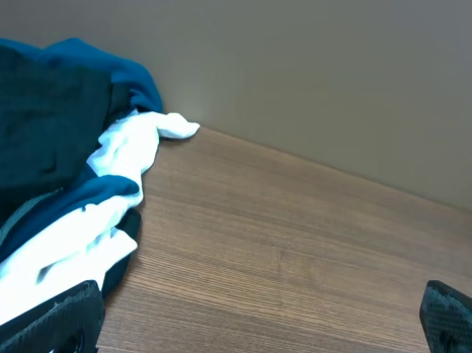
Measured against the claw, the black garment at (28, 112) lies left.
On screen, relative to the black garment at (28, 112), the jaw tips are lower.
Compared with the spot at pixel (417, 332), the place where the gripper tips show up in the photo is higher.
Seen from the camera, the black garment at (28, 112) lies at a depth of 0.342m.
